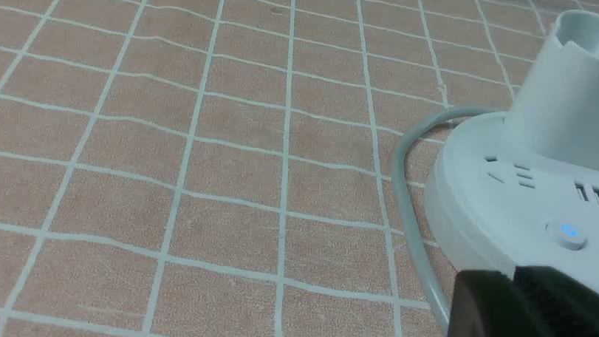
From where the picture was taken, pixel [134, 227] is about 30 centimeters away.
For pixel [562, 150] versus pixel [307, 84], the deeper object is pixel [307, 84].
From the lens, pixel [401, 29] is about 49 centimeters away.
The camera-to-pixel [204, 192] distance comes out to 32 centimeters.
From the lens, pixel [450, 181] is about 32 centimeters away.
